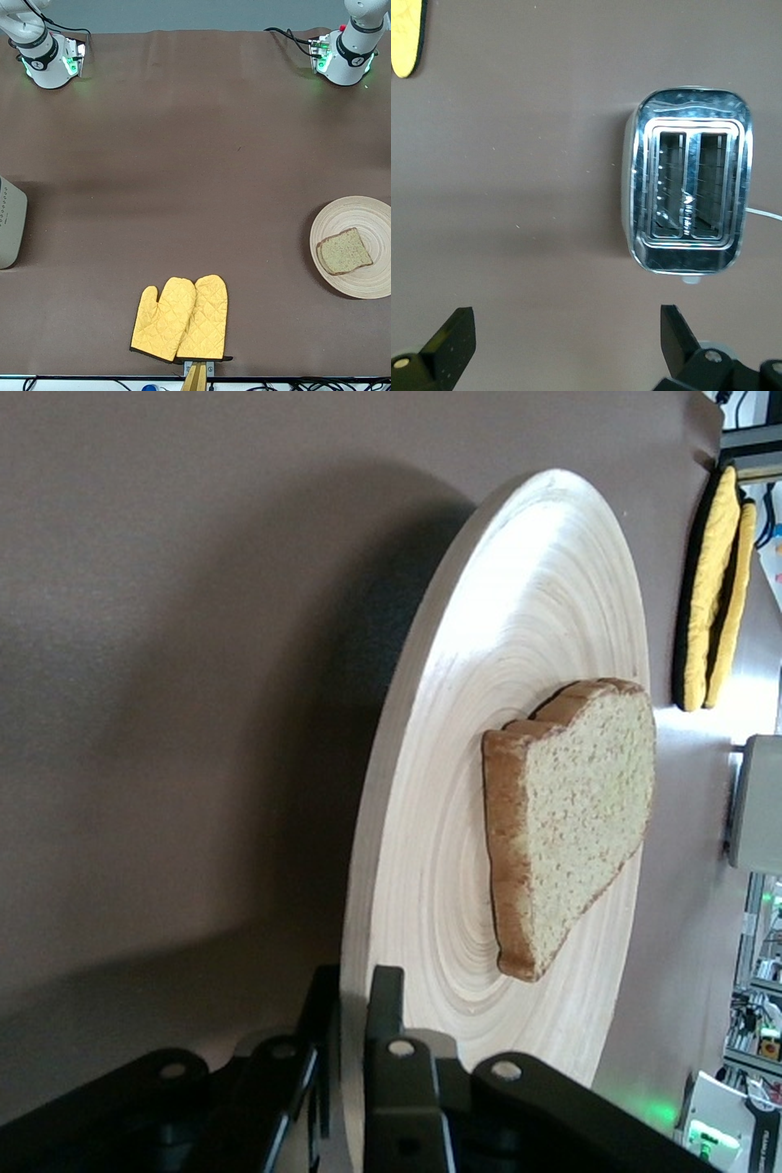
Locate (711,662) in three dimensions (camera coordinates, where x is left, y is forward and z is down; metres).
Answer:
(-0.336, 0.657, -0.126)

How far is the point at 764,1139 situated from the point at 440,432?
1.295m

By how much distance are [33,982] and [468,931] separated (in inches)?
6.65

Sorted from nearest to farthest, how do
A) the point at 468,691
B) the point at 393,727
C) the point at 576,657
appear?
the point at 393,727 < the point at 468,691 < the point at 576,657

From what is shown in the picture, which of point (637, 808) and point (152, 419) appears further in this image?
point (637, 808)

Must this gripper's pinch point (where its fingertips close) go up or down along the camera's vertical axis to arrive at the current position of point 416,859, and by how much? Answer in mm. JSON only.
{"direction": "up", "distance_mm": 38}

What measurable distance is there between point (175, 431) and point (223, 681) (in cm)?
5.8

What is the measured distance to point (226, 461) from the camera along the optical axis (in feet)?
0.512

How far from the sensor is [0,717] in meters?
0.121

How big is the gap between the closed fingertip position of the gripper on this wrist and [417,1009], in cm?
6.1

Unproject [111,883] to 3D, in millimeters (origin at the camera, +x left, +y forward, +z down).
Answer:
(64, 144, 23)

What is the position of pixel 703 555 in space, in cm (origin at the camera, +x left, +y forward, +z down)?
(-29.0, 58.4, -21.0)

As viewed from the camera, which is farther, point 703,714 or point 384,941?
point 703,714

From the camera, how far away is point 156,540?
144 millimetres

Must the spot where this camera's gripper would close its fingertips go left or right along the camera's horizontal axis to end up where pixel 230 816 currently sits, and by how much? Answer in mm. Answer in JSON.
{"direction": "left", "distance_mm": 34}

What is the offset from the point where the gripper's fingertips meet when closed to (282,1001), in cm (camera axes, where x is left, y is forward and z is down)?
(2.5, 3.3, 0.4)

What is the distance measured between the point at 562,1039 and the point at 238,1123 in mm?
288

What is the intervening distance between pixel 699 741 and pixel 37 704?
0.790 meters

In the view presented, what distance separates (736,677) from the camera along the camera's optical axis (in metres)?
0.963

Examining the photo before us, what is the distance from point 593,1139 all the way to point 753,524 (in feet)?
2.557

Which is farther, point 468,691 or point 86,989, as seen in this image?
point 468,691

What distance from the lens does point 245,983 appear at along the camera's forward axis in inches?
7.18

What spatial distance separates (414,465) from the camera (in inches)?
8.67

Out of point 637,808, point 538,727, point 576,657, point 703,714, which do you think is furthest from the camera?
point 703,714

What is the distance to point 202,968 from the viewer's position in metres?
0.169

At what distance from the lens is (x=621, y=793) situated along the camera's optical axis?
32.9 centimetres

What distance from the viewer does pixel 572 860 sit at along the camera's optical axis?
0.969 ft
